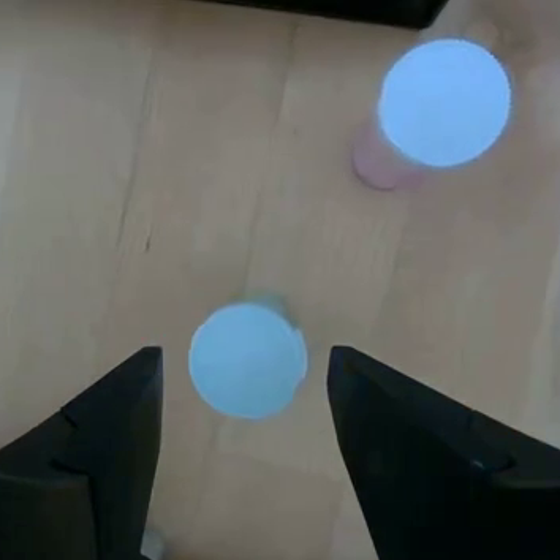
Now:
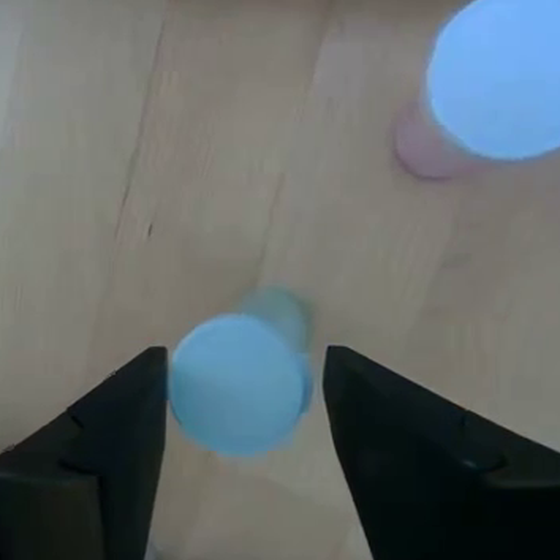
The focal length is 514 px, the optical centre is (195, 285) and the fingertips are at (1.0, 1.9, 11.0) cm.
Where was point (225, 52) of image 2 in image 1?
[204, 93]
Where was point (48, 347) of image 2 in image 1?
[55, 357]
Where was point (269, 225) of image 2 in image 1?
[252, 235]
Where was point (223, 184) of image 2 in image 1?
[210, 203]
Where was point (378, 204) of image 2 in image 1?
[343, 213]
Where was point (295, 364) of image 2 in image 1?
[295, 340]
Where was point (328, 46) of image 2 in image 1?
[290, 86]
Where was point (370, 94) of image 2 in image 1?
[330, 123]
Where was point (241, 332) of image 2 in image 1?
[248, 317]
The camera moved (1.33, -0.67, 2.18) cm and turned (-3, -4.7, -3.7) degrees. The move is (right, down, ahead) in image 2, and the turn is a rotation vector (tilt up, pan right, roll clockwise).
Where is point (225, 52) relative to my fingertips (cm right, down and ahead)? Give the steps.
Same point in image 1: (204, 93)
Lens distortion: small
With the camera's turn undone = (204, 93) rotated by (3, 4.7, 3.7) degrees = (261, 63)
Disparity in x = 261 - 225 = 36 px
Pixels from centre = 261 - 195 = 66 px
Depth = (focal length × move right - pixels from centre × move ahead) / disparity = (514 × 1.33 - 66 × 2.18) / 36 = (683.62 - 143.88) / 36 = 539.74 / 36 = 15.0 cm
Right of the camera = (x - centre x) × depth / focal length = (225 - 195) × 15.0 / 514 = 0.9 cm
Down from the camera = (y - centre y) × depth / focal length = (52 - 285) × 15.0 / 514 = -6.8 cm
From the fingertips = (right, down, depth) - fingertips = (0.9, -6.8, 15.0) - (1.0, 1.9, 11.0) = (-0.1, -8.7, 4.0) cm
If I closed now, would that point be between the fingertips? no
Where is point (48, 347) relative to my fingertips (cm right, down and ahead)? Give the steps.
Same point in image 1: (55, 357)
Lens distortion: small
With the camera's turn undone = (55, 357) rotated by (3, 4.7, 3.7) degrees = (97, 321)
Disparity in x = 97 - 48 = 49 px
Pixels from centre = 97 - 195 = -98 px
Depth = (focal length × move right - pixels from centre × move ahead) / disparity = (514 × 1.33 - (-98) × 2.18) / 49 = (683.62 - (-213.64)) / 49 = 897.26 / 49 = 18.3 cm
Right of the camera = (x - centre x) × depth / focal length = (48 - 195) × 18.3 / 514 = -5.2 cm
Down from the camera = (y - centre y) × depth / focal length = (347 - 285) × 18.3 / 514 = 2.2 cm
From the fingertips = (right, down, depth) - fingertips = (-5.2, 2.2, 18.3) - (1.0, 1.9, 11.0) = (-6.2, 0.3, 7.3) cm
If I closed now, would that point be between the fingertips? no
